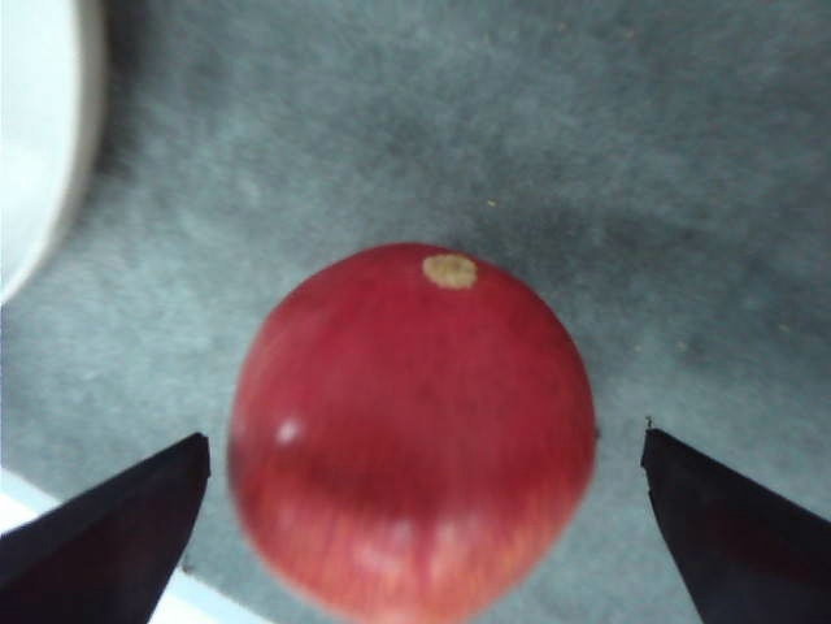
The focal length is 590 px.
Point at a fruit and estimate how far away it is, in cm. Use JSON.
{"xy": [410, 445], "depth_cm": 10.3}
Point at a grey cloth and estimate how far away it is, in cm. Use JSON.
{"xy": [625, 152], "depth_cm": 14.4}
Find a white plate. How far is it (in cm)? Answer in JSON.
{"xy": [35, 107], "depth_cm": 18.5}
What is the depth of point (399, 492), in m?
0.10
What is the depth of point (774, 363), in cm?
14.7
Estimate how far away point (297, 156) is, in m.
0.17
